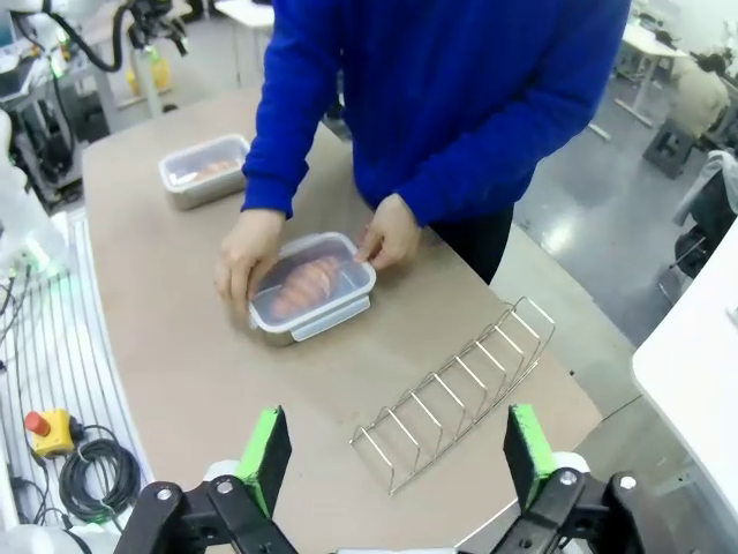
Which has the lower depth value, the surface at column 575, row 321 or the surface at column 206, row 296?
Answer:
The surface at column 206, row 296.
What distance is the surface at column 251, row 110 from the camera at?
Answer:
Approx. 1011 mm.
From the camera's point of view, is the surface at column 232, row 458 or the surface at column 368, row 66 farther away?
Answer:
The surface at column 368, row 66.
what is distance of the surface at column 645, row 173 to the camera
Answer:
Approx. 2605 mm.
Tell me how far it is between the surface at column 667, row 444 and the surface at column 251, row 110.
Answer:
Approx. 1933 mm.
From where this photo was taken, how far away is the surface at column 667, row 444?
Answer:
Approx. 1334 mm.
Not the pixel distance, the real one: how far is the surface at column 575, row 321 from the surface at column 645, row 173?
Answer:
Approx. 1764 mm.
